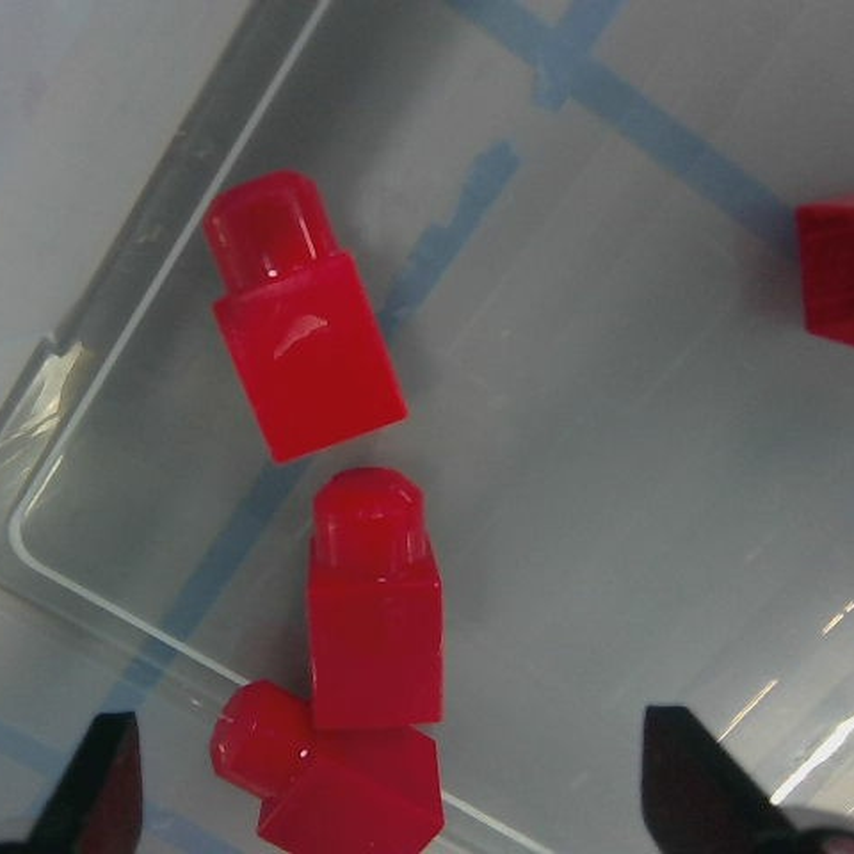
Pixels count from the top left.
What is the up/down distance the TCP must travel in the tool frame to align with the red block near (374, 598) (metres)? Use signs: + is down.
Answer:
-0.015
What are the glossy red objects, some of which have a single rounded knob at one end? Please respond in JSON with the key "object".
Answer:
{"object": "toy building blocks"}
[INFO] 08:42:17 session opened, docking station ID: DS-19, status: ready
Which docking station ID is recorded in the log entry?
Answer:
DS-19
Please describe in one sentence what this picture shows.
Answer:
The picture shows several red toy blocks in and around a clear container, with strips of blue tape visible and dark gripper tips at the lower edges.
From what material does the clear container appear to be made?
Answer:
Transparent plastic
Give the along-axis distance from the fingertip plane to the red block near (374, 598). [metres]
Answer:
0.033
